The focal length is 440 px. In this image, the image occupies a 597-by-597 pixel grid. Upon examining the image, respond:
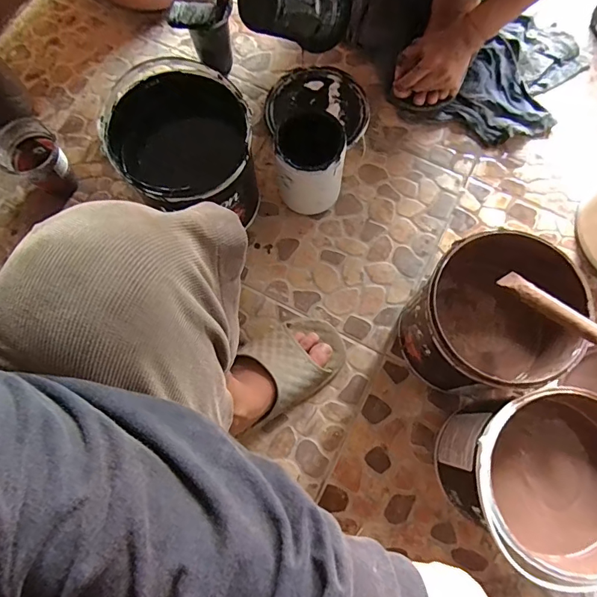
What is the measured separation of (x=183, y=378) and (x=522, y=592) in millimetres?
573

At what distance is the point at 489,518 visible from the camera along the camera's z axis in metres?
0.438

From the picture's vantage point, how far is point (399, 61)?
743 mm

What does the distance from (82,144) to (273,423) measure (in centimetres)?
59.8

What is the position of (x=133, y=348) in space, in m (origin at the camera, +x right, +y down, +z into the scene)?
(-0.080, 0.024, 0.216)

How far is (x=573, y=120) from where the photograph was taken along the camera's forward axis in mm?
794

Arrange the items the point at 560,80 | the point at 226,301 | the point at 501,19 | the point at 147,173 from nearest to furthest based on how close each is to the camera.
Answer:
the point at 226,301 → the point at 147,173 → the point at 501,19 → the point at 560,80

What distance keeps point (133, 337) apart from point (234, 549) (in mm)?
105

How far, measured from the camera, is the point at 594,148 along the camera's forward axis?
2.560ft

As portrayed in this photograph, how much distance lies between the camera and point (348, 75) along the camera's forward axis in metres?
0.822

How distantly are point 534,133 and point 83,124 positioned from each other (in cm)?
81.1

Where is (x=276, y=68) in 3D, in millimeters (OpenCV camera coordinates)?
(-42, -441, 853)

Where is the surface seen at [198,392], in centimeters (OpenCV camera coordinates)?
(-5.8, 5.5, 26.0)

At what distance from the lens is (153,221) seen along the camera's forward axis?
0.247m

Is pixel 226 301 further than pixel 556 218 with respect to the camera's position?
No

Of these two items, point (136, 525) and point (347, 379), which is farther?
point (347, 379)

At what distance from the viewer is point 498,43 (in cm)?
82.9

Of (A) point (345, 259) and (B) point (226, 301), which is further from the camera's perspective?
(A) point (345, 259)

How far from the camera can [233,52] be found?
2.800ft

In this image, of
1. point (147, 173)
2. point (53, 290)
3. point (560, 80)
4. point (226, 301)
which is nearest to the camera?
point (53, 290)

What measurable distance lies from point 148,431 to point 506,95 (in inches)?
33.22

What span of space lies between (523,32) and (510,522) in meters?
0.855

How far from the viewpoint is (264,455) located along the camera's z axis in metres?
0.629
